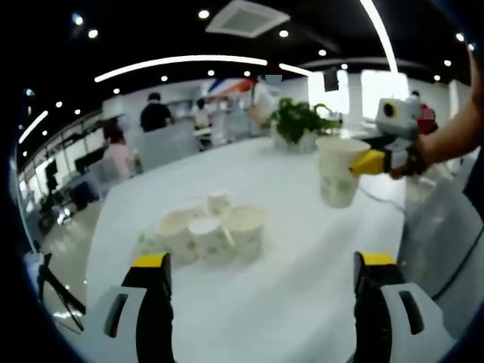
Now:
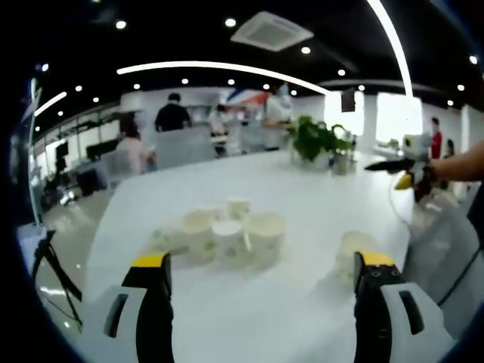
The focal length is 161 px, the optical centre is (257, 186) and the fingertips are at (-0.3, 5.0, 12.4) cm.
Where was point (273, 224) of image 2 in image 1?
[250, 217]
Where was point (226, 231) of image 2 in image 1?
[203, 229]
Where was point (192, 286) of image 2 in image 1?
[179, 286]
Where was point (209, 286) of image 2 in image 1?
[195, 286]
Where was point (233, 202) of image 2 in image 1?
[212, 197]
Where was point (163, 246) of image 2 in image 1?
[148, 250]
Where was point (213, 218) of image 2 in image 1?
[192, 216]
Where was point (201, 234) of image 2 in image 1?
[181, 235]
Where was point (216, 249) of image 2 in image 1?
[197, 248]
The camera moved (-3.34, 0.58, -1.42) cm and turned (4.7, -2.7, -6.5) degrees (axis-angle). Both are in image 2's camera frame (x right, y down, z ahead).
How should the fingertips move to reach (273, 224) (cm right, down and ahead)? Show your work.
Same point in image 1: (250, 217)
Lens distortion: small
Without the rotation = (250, 217) rotated by (-4.7, 2.7, 6.5) degrees = (253, 230)
Disparity in x = 253 - 273 = -20 px
Pixels from centre = 253 - 257 = -4 px
Depth = (focal length × move right - pixels from centre × move ahead) / disparity = (161 × (-3.34) - (-4) × (-1.42)) / (-20) = (-537.74 - 5.68) / (-20) = -543.42 / (-20) = 27.2 cm
Right of the camera ≈ 2.7 cm
Down from the camera ≈ 6.7 cm
Offset = (right, down, depth) - fingertips = (2.7, 6.7, 27.2) - (-0.3, 5.0, 12.4) = (3.0, 1.7, 14.8) cm
If I closed now, would that point be between the fingertips? no
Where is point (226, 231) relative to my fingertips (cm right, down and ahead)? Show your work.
Same point in image 1: (203, 229)
Lens distortion: too large to triangulate
Estimated depth ≈ 25.0 cm
Right of the camera ≈ -5.0 cm
Down from the camera ≈ 7.3 cm
Offset = (right, down, depth) - fingertips = (-5.0, 7.3, 25.0) - (-0.3, 5.0, 12.4) = (-4.7, 2.3, 12.6) cm
If I closed now, would that point be between the fingertips? no
